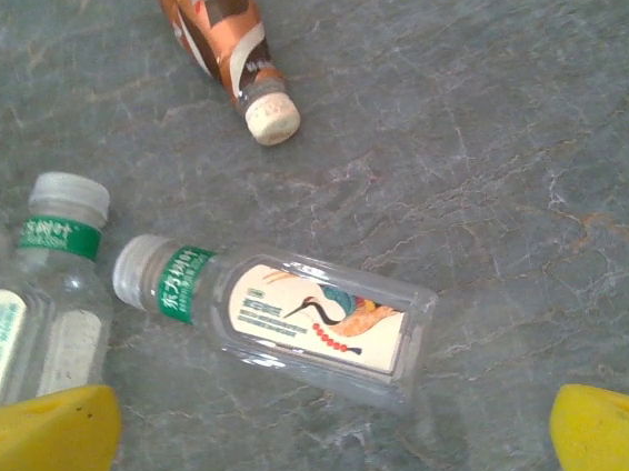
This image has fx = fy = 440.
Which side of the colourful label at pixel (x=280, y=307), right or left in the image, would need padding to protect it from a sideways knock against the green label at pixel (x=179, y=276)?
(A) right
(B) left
B
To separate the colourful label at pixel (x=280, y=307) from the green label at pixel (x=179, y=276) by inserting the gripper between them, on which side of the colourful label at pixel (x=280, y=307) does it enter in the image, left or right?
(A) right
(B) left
B
